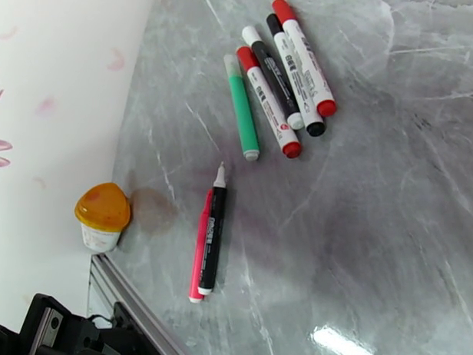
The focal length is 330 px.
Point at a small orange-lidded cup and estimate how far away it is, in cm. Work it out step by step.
Position in the image: (101, 217)
Endpoints: (80, 225), (131, 209)
Apparent size = √((131 - 80)² + (225 - 209)²) = 53 px
Real size ≈ 9.0 cm
Distance = focal length × real size / apparent size = 330 × 9.0 / 53 = 56.0 cm
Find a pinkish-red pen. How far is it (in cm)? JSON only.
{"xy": [199, 251], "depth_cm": 34.5}
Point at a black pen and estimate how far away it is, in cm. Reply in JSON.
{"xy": [214, 232], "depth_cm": 33.3}
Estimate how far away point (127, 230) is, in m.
0.57
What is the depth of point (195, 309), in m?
0.37
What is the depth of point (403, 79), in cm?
17.7
